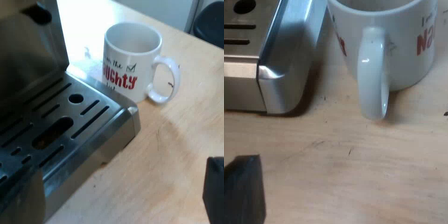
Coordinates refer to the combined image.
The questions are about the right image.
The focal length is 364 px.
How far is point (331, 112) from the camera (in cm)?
31.0
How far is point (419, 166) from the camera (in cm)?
27.5
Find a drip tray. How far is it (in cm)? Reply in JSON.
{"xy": [260, 18], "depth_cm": 29.8}
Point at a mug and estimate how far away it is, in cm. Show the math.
Pixel: (403, 55)
Opposite edges: (334, 30), (435, 30)
Size in pixels = 435 - 334 = 101 px
Real size ≈ 7.7 cm
Depth = focal length × real size / size in pixels = 364 × 7.7 / 101 = 27.8 cm
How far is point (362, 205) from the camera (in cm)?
26.4
